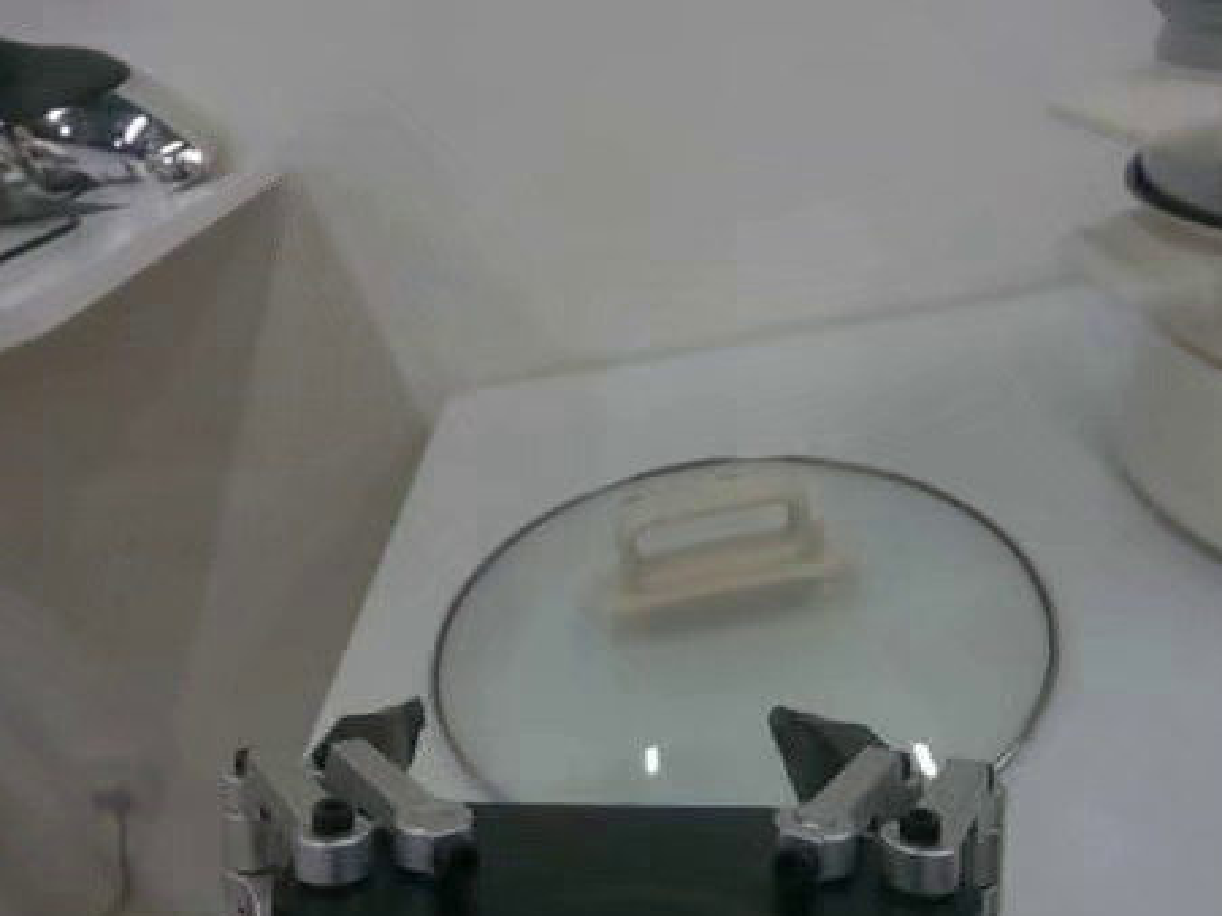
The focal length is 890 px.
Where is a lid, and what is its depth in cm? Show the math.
Location: (722, 589)
Opposite edges: (443, 631), (1052, 631)
Apparent size = 1052 - 443 = 609 px
Real size ≈ 27.8 cm
Depth = focal length * real size / apparent size = 890 * 27.8 / 609 = 40.6 cm
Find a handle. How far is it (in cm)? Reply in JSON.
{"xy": [1198, 115], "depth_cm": 29.6}
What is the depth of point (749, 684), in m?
0.381
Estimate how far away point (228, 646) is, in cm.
87.8
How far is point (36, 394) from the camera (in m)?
0.745
